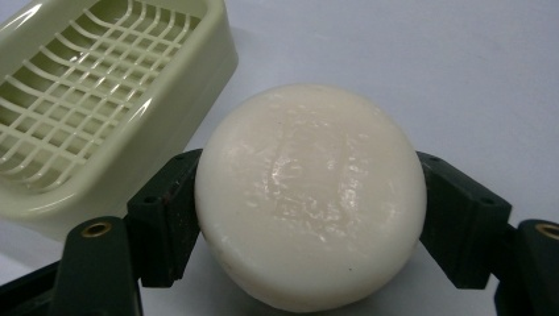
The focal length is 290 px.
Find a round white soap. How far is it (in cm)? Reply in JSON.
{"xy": [311, 200], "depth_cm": 7.0}
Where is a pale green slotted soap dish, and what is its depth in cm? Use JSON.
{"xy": [117, 66], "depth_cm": 13.4}
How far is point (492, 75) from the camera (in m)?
0.151
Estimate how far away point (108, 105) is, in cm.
12.4
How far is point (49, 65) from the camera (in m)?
0.132
